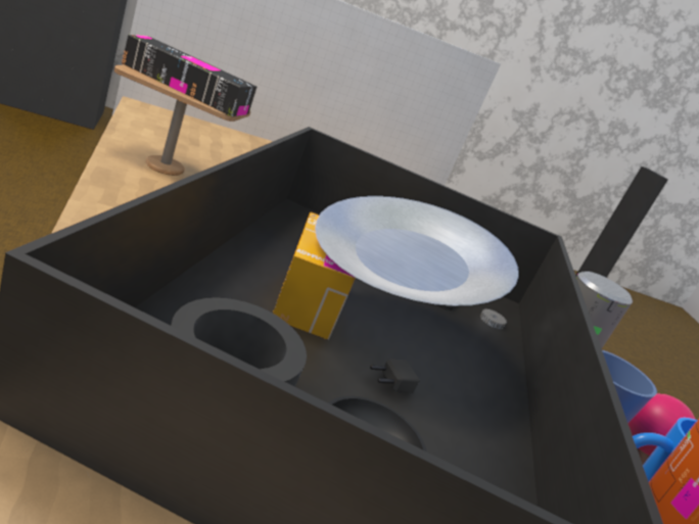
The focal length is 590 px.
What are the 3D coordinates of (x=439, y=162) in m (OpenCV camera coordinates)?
(0.197, -0.216, 1.292)

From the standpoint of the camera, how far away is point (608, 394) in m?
0.47

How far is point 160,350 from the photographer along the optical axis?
329mm

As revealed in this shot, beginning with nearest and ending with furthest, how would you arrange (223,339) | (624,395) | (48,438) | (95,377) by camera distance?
(95,377) → (48,438) → (223,339) → (624,395)

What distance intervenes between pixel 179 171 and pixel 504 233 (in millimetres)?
478

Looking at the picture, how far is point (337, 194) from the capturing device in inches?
35.40

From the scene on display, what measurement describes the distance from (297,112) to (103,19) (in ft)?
5.85

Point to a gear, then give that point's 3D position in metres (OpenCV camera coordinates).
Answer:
(493,319), at (0.188, 0.075, 0.786)

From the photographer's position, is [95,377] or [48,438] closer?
[95,377]

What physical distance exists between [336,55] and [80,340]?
0.92 m

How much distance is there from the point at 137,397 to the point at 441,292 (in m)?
0.32

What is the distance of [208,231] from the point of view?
2.077 feet

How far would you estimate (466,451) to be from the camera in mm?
530

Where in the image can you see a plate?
(416, 250)

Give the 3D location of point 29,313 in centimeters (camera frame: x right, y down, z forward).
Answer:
(-18.8, 3.0, 34.2)

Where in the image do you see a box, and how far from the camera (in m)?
(189, 75), 0.770 m

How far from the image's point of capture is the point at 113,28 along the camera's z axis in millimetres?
2509

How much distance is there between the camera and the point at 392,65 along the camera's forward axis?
116.7 centimetres

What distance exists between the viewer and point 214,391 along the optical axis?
33.0cm
